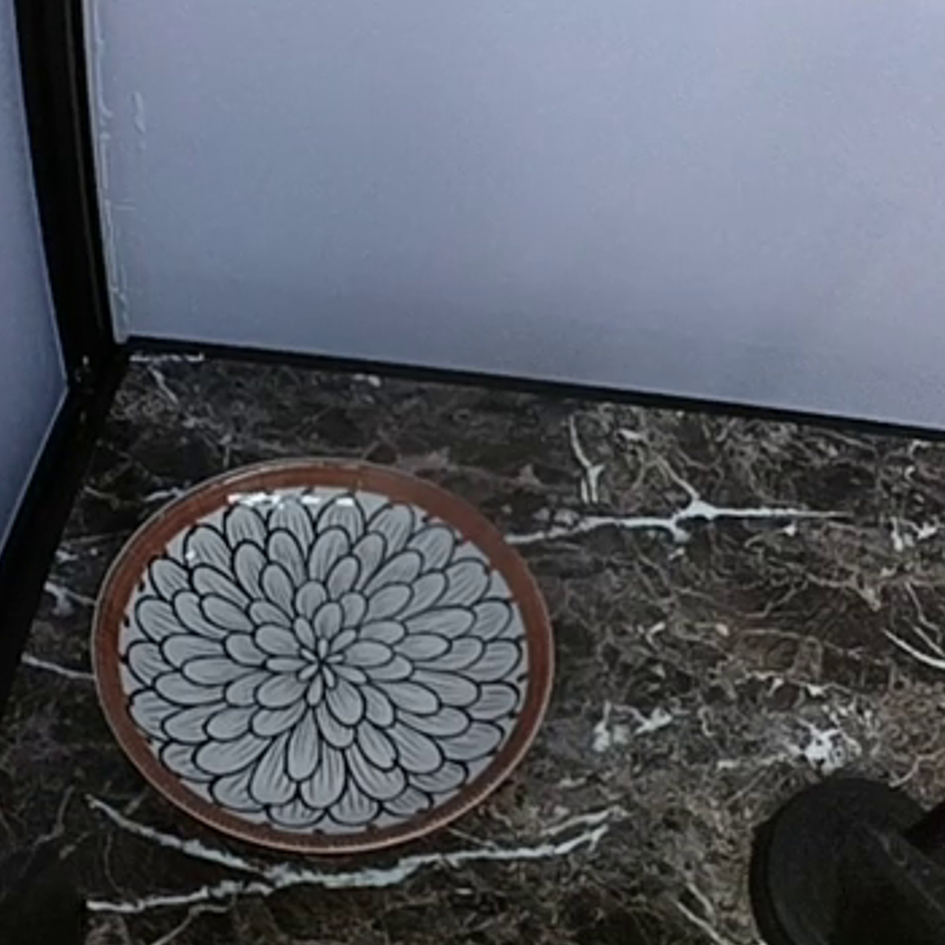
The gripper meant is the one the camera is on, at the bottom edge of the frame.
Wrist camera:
With respect to the gripper, is the round patterned plate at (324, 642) located on the left or on the right?
Left.

In gripper-forward terms, how far away is the round patterned plate from the tips (inches)? No need to be exact. Spell it out.
Eleven inches.

